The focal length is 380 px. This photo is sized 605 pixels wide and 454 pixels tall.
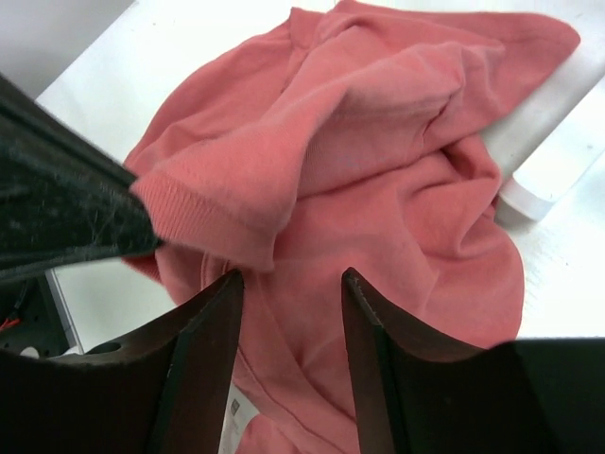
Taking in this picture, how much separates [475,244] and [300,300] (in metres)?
0.101

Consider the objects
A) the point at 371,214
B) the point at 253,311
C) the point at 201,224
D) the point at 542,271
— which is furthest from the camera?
the point at 542,271

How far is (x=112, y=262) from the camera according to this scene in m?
0.348

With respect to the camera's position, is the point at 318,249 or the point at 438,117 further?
the point at 438,117

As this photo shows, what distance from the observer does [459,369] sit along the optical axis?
4.2cm

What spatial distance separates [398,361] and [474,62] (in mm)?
213

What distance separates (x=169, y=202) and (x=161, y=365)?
0.167 ft

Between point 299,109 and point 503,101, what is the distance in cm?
17.7

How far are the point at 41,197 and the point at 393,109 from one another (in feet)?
0.469

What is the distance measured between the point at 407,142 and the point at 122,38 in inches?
17.36

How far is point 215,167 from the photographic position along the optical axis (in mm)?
108

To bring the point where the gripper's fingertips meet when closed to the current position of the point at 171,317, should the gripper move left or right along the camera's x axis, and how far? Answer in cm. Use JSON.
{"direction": "left", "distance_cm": 2.9}

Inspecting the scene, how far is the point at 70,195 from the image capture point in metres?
0.098

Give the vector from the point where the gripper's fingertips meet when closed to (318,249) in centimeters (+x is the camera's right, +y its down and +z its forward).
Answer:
(1.2, -1.0, 3.3)

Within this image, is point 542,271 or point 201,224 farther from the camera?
point 542,271

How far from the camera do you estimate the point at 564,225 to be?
222 millimetres

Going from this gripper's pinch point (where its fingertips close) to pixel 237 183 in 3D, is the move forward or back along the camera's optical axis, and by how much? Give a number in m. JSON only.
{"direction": "back", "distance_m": 0.040}

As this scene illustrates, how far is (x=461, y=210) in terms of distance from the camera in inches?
7.94

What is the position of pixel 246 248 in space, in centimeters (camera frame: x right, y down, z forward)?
(-1.9, 0.6, 12.2)

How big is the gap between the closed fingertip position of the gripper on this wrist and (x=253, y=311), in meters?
0.033

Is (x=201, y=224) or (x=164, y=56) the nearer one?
(x=201, y=224)

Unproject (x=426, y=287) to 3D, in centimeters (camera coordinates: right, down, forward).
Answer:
(6.5, 3.0, 19.7)

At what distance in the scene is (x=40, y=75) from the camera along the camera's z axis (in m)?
0.544

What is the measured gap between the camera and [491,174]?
0.695 feet

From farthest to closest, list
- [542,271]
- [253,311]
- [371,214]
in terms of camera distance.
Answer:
[542,271] > [371,214] > [253,311]

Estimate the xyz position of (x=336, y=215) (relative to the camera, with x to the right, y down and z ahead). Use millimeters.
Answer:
(16, -7, 189)

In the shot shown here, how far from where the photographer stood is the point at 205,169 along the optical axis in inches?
4.24
